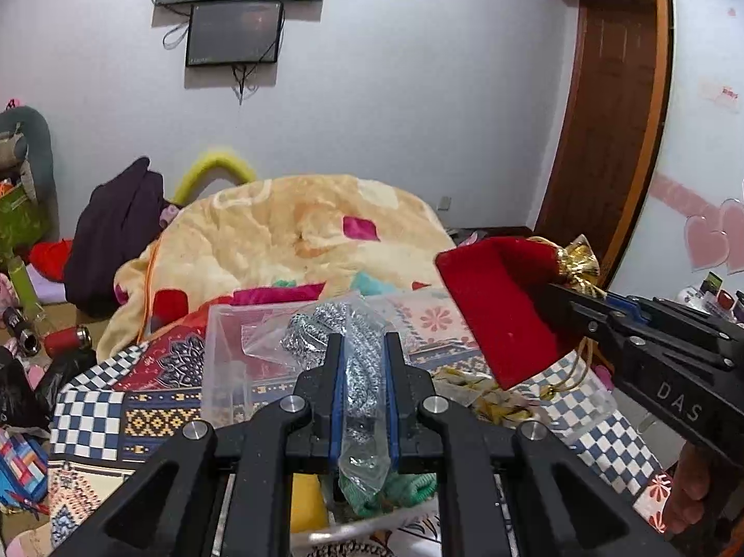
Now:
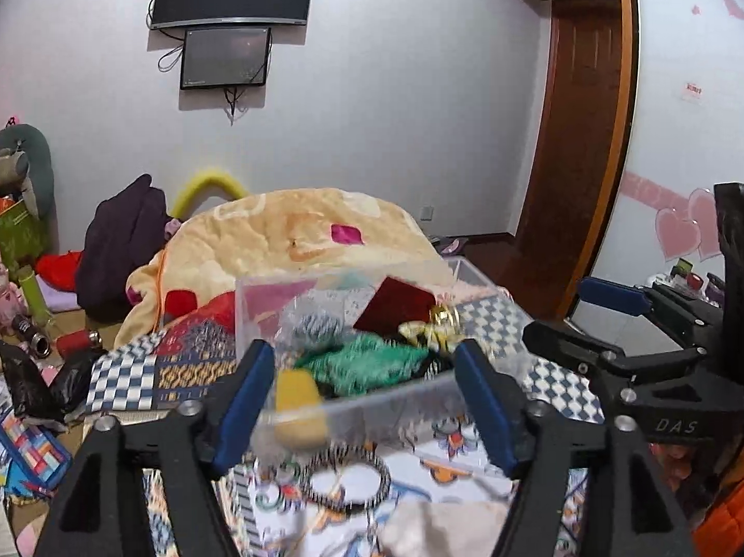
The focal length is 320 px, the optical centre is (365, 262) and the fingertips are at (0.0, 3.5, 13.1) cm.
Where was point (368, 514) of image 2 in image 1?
out of view
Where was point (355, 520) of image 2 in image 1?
out of view
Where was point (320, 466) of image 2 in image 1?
out of view
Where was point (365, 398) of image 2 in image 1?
[380, 517]
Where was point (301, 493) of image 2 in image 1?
out of view
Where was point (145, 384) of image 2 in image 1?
[109, 429]
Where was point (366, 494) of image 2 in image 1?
out of view
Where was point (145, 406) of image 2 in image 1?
[110, 456]
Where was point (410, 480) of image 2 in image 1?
out of view
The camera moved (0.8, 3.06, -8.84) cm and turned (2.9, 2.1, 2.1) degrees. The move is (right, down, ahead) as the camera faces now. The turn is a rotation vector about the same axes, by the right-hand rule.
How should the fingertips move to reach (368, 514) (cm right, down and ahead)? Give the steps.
Same point in image 1: out of view, so can't triangulate
Estimated depth: about 17.4 cm
Right of the camera: about 0.2 cm
Down from the camera: about 17.9 cm
From the fingertips = (right, down, depth) - fingertips = (0.2, 17.9, 17.4) - (0.0, 3.5, 13.1) = (0.2, 14.4, 4.3) cm
Between the fingers? no
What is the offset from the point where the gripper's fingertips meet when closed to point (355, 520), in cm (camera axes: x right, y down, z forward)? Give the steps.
Same point in image 1: out of view, so can't triangulate
Estimated depth: about 16.9 cm
Right of the camera: about -0.7 cm
Down from the camera: about 18.1 cm
From the fingertips = (right, down, depth) - fingertips = (-0.7, 18.1, 16.9) - (0.0, 3.5, 13.1) = (-0.7, 14.6, 3.8) cm
Between the fingers? no
